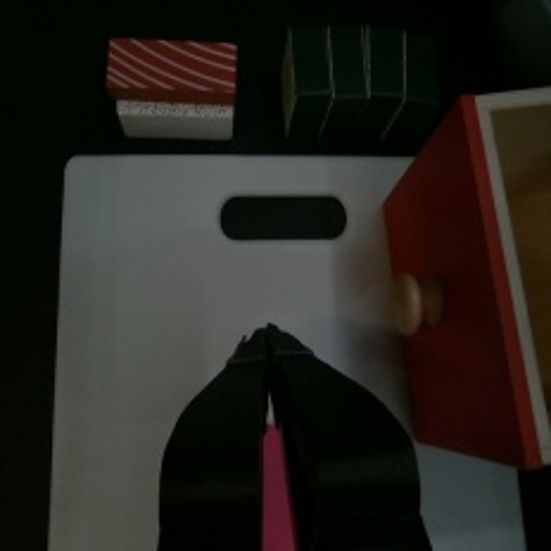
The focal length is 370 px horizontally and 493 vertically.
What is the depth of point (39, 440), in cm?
21.0
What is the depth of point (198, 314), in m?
0.222
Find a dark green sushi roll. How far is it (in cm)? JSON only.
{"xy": [345, 72], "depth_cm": 21.5}
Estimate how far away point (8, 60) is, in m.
0.242
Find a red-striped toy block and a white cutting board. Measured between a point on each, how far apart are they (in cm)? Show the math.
Red-striped toy block: at (176, 72), depth ≈ 21.3 cm
White cutting board: at (157, 309), depth ≈ 22.1 cm
Offset across the image ≈ 10.4 cm
Depth offset = 22.1 − 21.3 = 0.8 cm
Straight-line distance = √(offset across the image² + depth offset²) = √(10.4² + 0.8²) = 10.4 cm
